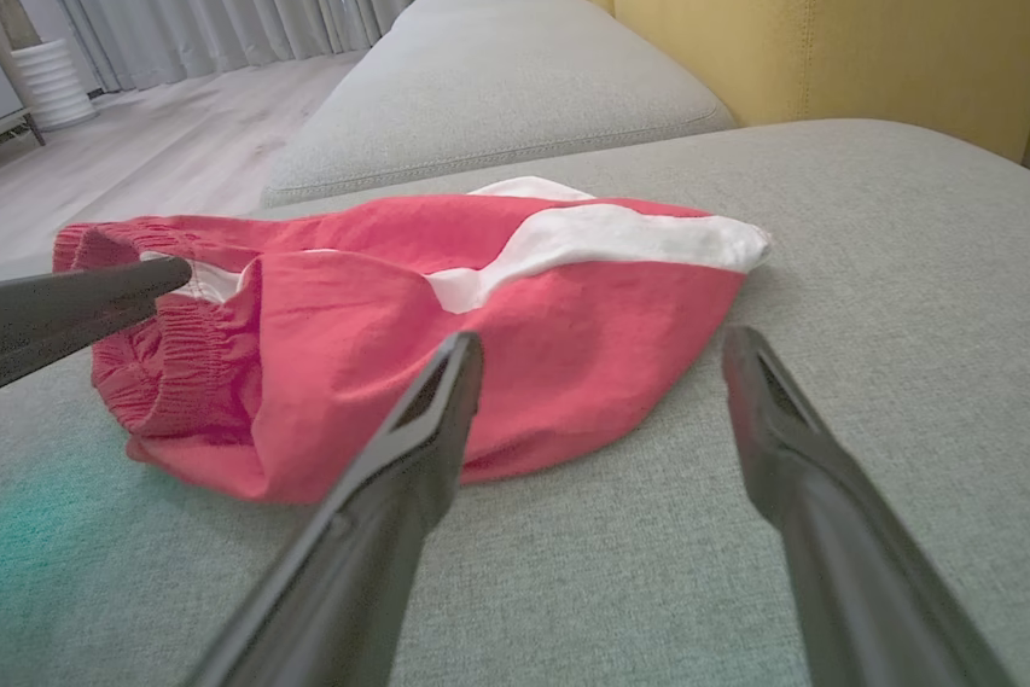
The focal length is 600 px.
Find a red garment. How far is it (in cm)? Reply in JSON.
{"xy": [268, 431], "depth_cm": 18.8}
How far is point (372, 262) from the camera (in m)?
0.22
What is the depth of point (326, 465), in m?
0.19
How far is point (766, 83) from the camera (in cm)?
66.0
